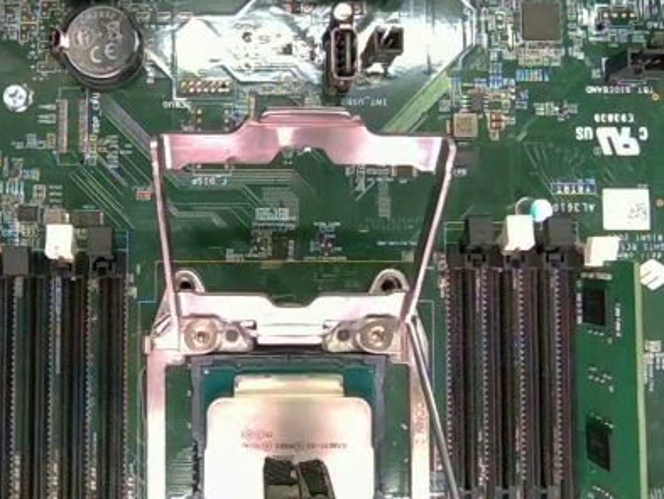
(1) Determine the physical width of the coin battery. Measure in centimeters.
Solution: 2.2 centimeters
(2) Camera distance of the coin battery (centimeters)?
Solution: 18.1 centimeters
